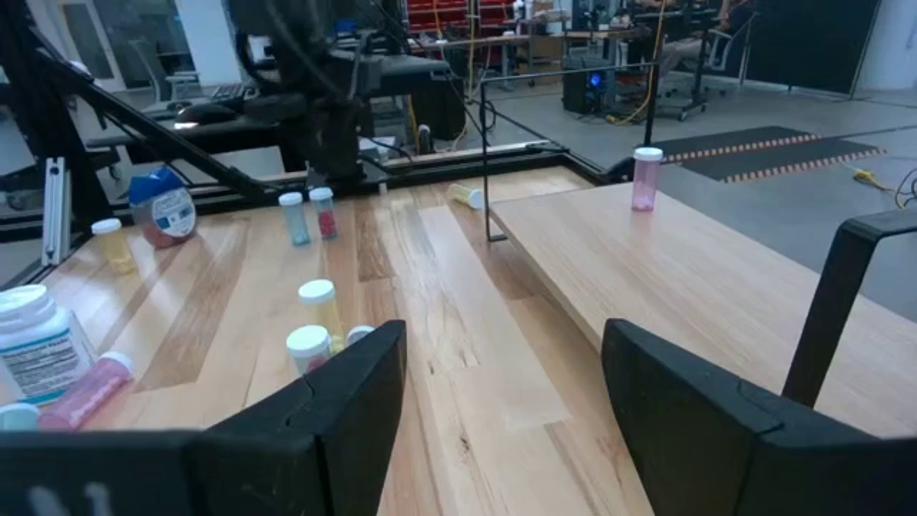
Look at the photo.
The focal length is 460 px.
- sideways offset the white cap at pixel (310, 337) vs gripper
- Left 110 mm
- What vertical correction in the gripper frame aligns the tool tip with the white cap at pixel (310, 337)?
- Down 95 mm
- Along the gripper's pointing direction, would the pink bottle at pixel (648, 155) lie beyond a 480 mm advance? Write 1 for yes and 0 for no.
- 0
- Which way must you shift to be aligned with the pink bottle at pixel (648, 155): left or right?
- Right
